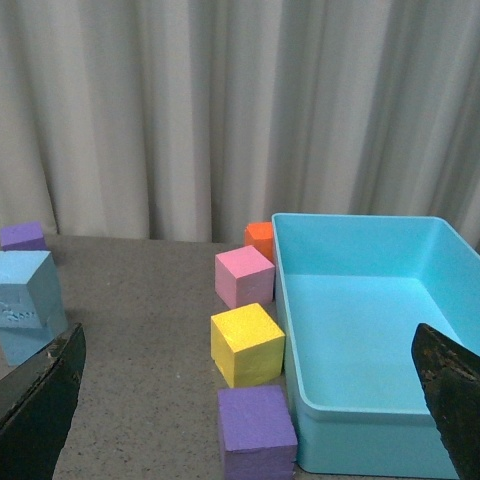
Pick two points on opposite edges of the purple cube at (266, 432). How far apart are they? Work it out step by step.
True size ≈ 6.1 cm
Edge pixels: (219, 436), (294, 431)
Size in the image = sqrt((294 - 219)^2 + (436 - 431)^2) = 75 px
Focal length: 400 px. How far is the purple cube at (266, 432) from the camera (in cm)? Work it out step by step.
Distance = focal length * true size / size in the image = 400 * 6.1 / 75 = 32.5 cm
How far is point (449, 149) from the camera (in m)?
0.61
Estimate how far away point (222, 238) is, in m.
0.75
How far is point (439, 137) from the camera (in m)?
0.59
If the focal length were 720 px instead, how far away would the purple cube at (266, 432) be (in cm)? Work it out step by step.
Distance = focal length * true size / size in the image = 720 * 6.1 / 75 = 58.6 cm
